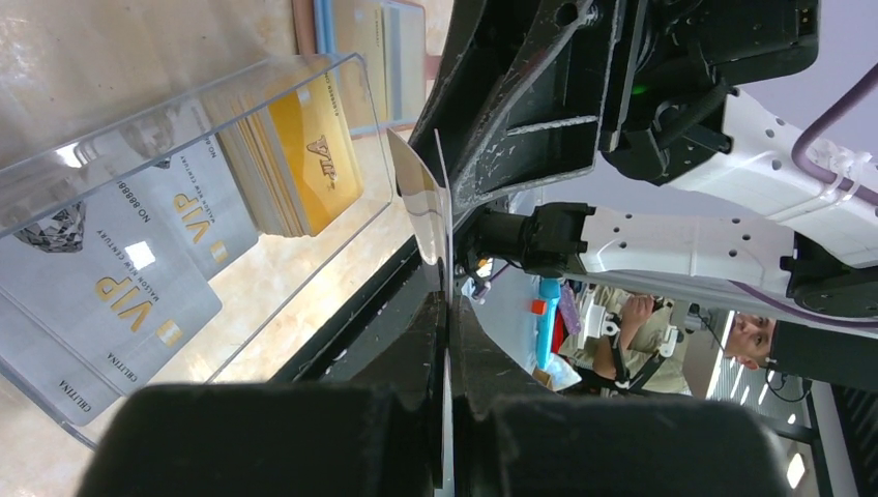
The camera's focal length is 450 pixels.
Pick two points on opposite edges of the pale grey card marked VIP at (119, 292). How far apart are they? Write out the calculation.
True size ≈ 7.6 cm
Endpoints: (46, 219), (177, 350)
Size in pixels = √((177 - 46)² + (350 - 219)²) = 185 px
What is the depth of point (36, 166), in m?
0.168
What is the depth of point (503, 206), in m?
0.661
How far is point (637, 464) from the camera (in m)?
0.030
